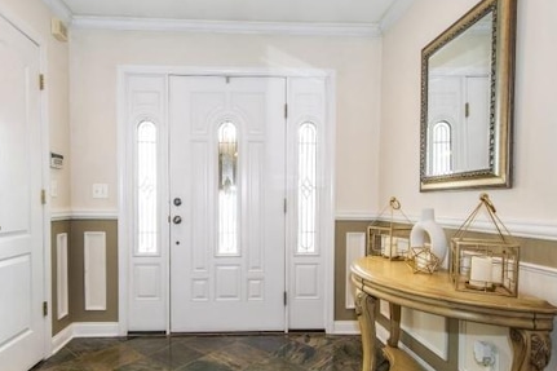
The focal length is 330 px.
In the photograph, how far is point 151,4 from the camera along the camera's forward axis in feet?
7.87

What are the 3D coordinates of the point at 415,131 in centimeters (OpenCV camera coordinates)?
(89, -35, 230)

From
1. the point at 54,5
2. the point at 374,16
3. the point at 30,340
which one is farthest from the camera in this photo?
the point at 374,16

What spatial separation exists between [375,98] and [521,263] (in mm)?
1737

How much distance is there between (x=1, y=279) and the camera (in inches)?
65.4

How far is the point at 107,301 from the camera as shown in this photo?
8.02ft

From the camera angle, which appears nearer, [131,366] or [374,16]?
[131,366]

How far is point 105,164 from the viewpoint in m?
2.50

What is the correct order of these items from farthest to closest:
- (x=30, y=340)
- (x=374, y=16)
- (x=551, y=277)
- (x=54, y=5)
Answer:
(x=374, y=16) > (x=54, y=5) > (x=30, y=340) > (x=551, y=277)

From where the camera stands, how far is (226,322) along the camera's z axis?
258 cm

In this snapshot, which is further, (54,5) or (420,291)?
(54,5)

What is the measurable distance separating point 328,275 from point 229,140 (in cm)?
139

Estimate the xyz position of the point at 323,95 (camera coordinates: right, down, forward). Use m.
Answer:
(0.35, -0.73, 2.80)

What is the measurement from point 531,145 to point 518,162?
0.08 meters

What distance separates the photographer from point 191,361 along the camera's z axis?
2091 mm

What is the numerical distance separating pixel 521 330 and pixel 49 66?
3001 millimetres

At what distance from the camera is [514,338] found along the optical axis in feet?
4.06

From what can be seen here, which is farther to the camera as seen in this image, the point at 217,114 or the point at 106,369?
the point at 217,114

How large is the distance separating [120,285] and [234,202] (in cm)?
114

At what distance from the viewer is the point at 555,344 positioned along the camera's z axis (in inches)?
50.1

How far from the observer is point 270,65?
2.72 meters

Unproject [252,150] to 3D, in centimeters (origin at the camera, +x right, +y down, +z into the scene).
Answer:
(-23, -27, 269)

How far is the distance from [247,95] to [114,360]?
2214mm
